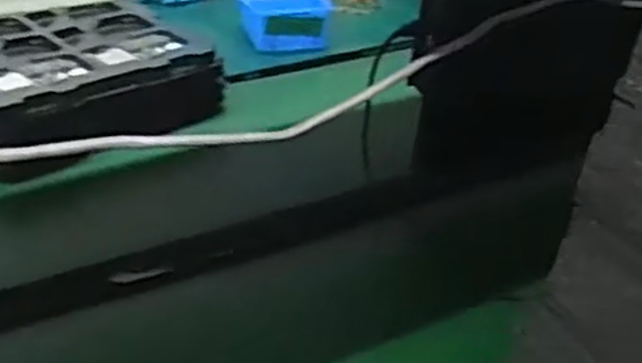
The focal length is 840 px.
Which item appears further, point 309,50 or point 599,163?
point 309,50

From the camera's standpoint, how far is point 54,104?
948 millimetres

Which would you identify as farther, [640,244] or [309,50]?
[309,50]

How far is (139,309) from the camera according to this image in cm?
86.3

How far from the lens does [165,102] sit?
3.417 ft

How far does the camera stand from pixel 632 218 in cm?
50.8

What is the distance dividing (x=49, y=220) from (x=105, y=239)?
0.077 meters

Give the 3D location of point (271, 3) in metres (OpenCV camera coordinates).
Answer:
(-0.076, -0.276, 1.297)

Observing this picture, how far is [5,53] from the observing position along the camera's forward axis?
1068 mm

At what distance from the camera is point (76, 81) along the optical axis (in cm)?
98.9

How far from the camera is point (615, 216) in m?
0.517

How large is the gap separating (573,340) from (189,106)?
64.1 cm

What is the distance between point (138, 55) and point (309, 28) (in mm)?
306

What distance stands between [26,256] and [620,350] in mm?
783

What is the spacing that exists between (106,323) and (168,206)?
0.921 ft

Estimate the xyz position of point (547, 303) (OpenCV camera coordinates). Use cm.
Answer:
(15.0, 8.1, 57.8)

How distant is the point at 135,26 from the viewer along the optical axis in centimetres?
115.1

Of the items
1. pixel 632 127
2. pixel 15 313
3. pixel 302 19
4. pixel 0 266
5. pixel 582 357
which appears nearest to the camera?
pixel 632 127

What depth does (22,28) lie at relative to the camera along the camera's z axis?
3.676ft

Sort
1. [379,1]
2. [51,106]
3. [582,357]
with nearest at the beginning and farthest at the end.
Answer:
[582,357], [51,106], [379,1]

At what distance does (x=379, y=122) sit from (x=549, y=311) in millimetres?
441

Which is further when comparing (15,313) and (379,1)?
(379,1)

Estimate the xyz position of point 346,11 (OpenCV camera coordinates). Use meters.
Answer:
(0.044, -0.295, 1.458)
